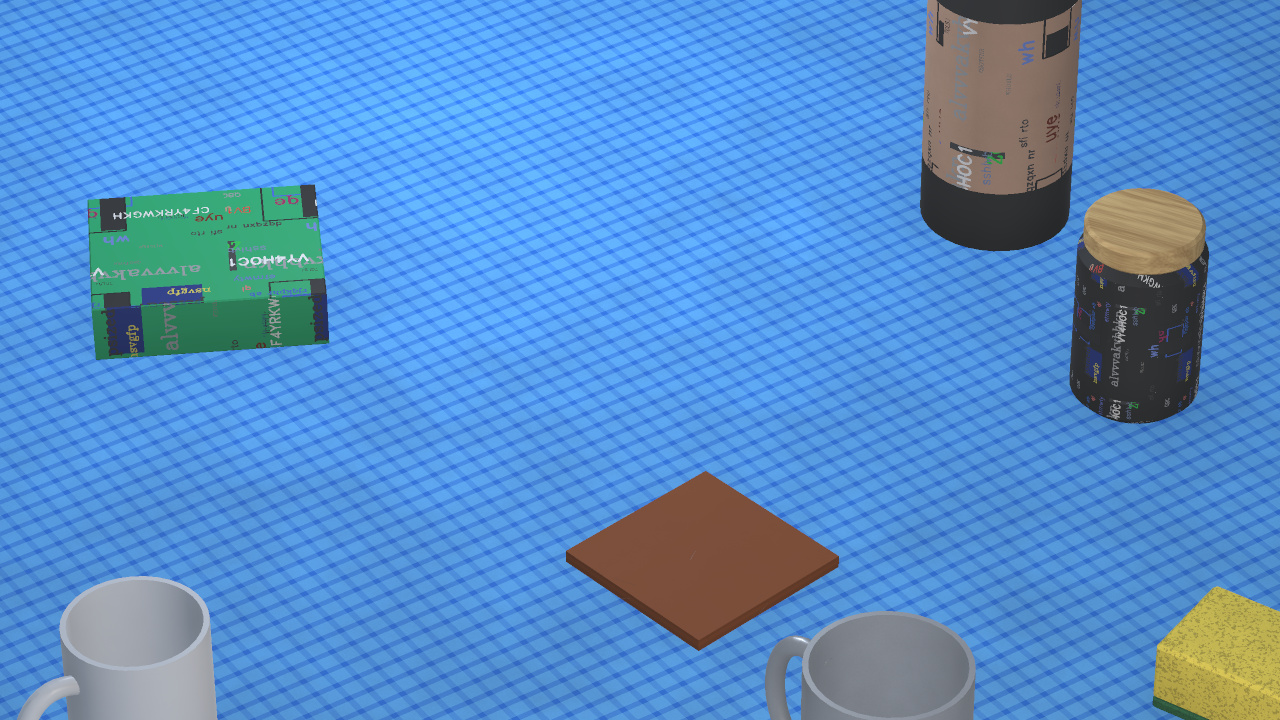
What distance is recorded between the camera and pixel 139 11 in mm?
2979

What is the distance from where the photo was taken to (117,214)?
2.733m

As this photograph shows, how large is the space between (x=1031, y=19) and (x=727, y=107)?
0.907 feet

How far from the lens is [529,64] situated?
115.25 inches

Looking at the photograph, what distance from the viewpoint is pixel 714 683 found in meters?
2.445

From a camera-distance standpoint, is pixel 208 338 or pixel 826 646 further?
pixel 208 338

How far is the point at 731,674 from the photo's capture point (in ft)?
8.041

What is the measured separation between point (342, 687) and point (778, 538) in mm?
254

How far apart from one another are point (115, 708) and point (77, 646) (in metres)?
0.054

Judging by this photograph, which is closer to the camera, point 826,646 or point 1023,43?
point 826,646

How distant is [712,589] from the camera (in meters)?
2.496

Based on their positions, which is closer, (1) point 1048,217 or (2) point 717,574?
(2) point 717,574

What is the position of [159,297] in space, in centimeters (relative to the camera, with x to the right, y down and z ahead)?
(-27.0, -3.5, 266.5)

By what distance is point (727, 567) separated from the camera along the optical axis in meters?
2.511

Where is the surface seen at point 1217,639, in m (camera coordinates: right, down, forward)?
(0.293, 0.142, 2.408)

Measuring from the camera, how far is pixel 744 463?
2597mm

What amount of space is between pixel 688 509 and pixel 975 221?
307mm

